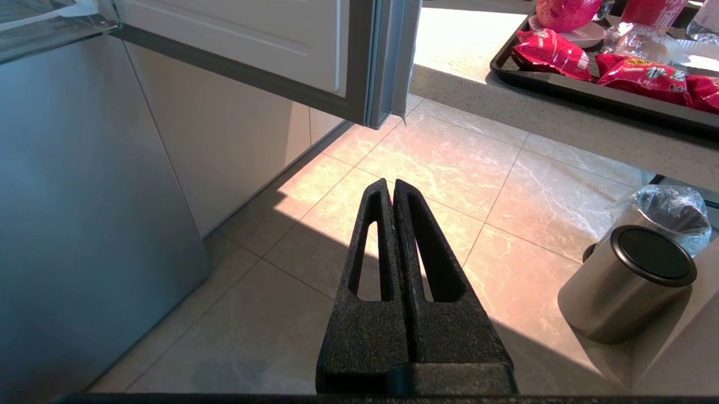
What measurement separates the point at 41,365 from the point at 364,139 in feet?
4.51

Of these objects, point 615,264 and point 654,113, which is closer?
point 654,113

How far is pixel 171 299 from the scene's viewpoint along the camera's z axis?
1024mm

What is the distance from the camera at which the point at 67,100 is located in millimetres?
618

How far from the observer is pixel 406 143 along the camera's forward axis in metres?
1.75

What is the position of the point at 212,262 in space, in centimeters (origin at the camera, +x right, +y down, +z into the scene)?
(-49.8, 20.0, 121.2)

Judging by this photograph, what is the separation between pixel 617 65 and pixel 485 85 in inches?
5.25

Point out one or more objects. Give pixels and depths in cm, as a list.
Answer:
- black tray [590, 95]: 35.9 cm

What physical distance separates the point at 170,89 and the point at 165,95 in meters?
0.02

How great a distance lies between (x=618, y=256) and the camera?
977 mm

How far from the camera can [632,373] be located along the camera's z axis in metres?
1.04

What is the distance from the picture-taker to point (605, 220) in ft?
4.78

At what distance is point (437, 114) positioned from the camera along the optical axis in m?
1.95

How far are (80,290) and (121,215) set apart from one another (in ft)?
0.59

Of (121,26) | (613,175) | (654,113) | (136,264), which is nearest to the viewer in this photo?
(654,113)

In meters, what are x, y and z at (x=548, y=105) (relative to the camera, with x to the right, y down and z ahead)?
(0.207, -0.107, 0.394)

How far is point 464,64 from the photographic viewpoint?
1.473 feet

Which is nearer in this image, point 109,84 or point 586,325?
point 109,84
